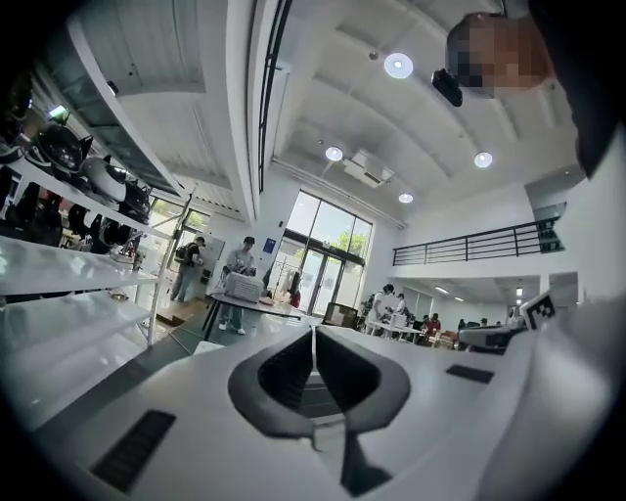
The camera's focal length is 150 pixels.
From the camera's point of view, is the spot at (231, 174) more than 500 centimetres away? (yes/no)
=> no
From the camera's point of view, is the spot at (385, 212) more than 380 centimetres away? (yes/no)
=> yes
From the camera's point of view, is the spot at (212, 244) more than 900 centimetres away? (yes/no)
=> no
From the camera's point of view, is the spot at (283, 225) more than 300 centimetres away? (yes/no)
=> yes
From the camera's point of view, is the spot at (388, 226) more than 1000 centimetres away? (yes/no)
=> no
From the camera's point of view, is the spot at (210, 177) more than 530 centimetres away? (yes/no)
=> no
